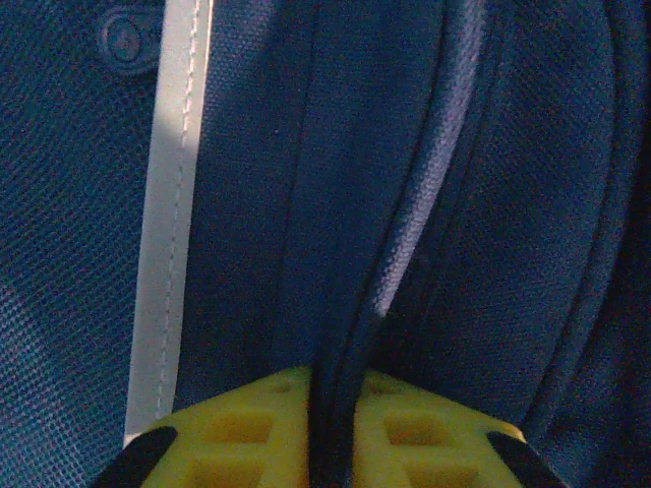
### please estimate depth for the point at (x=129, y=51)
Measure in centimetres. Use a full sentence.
Relative to the camera, the point at (x=129, y=51) sits at a depth of 8.2 centimetres.

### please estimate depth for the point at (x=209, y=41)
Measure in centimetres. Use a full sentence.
Relative to the camera, the point at (x=209, y=41) sits at a depth of 8.2 centimetres.

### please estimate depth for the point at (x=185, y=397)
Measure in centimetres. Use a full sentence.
Relative to the camera, the point at (x=185, y=397) sits at a depth of 9.5 centimetres.

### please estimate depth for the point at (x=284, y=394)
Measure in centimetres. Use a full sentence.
Relative to the camera, the point at (x=284, y=394) sits at a depth of 7.5 centimetres.

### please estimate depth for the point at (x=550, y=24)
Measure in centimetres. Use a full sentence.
Relative to the camera, the point at (x=550, y=24) sits at a depth of 8.2 centimetres.

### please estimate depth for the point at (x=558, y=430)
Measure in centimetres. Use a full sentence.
Relative to the camera, the point at (x=558, y=430) sits at a depth of 9.9 centimetres.

